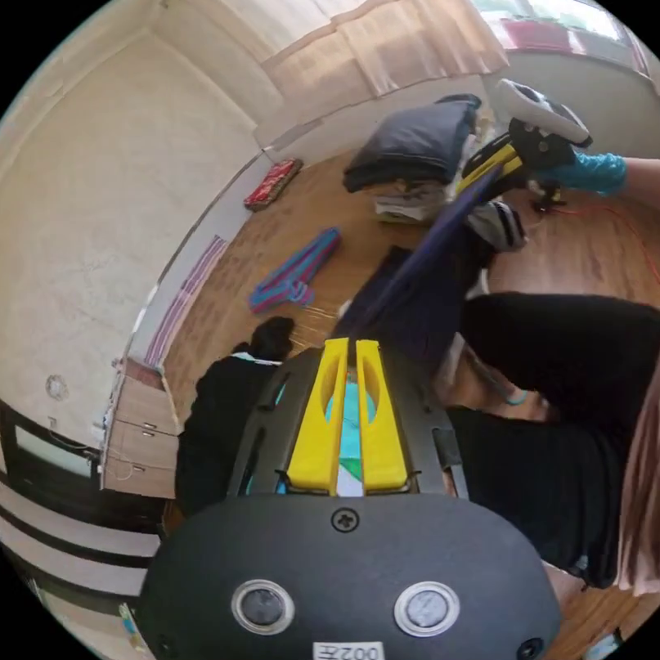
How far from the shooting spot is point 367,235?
0.77m

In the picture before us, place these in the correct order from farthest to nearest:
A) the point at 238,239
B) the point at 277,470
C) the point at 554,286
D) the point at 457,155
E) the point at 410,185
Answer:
the point at 238,239
the point at 554,286
the point at 410,185
the point at 457,155
the point at 277,470

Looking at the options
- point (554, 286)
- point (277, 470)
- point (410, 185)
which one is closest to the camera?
point (277, 470)

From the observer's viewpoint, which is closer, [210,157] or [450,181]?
[450,181]

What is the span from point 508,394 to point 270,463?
0.98 metres

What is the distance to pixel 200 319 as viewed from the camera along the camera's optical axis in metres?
1.51

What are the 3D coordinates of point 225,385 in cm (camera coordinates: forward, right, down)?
(64.9, -31.8, 16.3)

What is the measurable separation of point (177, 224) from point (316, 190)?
127.3 centimetres

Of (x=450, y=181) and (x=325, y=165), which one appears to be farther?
(x=325, y=165)

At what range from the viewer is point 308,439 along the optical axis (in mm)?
72

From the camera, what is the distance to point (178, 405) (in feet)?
3.94

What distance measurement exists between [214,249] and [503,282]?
2.19 meters

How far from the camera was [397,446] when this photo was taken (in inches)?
2.60

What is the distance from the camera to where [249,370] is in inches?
24.97

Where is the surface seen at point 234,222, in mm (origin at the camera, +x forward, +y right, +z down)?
(1984, -923, -1012)

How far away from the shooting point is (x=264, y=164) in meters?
1.99

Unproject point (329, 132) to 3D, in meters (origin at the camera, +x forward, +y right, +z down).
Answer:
(1.441, -0.050, -1.557)

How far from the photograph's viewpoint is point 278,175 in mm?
1788

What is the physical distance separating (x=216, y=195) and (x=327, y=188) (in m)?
1.25

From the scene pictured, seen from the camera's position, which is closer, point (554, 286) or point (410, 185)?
point (410, 185)

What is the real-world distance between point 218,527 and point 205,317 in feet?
5.38

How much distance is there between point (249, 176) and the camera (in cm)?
193.7

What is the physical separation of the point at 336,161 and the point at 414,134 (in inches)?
47.57
